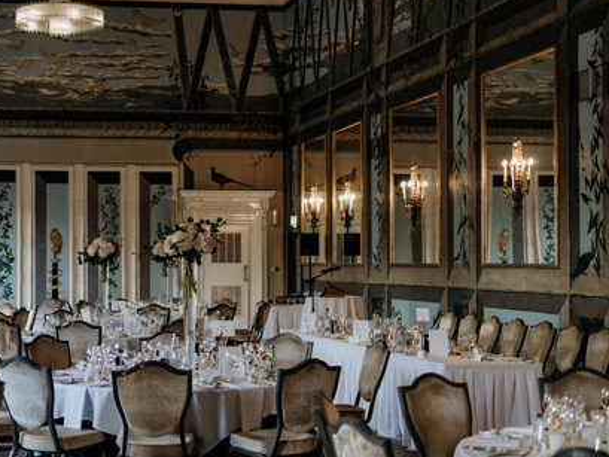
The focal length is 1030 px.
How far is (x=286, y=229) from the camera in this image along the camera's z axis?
19.4 meters

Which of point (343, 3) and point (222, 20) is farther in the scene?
point (222, 20)

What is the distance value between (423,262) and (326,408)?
7.89 meters

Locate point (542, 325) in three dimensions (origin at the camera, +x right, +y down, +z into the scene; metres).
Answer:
(2.24, 0.91, 9.95)

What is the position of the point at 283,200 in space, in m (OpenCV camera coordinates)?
(-0.40, -0.54, 19.68)

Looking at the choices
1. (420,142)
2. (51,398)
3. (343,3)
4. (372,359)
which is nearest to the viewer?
(51,398)

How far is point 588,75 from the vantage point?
9.59m

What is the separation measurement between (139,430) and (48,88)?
13086mm

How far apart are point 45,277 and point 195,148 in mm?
3720

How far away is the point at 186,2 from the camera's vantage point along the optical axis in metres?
19.2

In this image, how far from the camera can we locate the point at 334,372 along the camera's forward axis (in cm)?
729

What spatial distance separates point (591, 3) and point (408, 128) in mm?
4482

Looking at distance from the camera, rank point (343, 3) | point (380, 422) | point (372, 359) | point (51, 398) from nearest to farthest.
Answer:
point (51, 398) → point (372, 359) → point (380, 422) → point (343, 3)

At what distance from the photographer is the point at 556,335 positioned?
9937 millimetres

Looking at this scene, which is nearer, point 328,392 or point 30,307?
point 328,392

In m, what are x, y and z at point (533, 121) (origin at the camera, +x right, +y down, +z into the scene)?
(2.30, -1.08, 10.59)

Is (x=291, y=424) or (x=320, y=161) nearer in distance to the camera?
(x=291, y=424)

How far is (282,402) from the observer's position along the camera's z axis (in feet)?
23.0

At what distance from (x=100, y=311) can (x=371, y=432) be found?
1113cm

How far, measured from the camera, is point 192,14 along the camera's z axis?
19343 mm

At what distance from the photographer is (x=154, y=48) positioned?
759 inches

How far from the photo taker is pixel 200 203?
19.0 m

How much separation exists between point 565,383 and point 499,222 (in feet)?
17.6
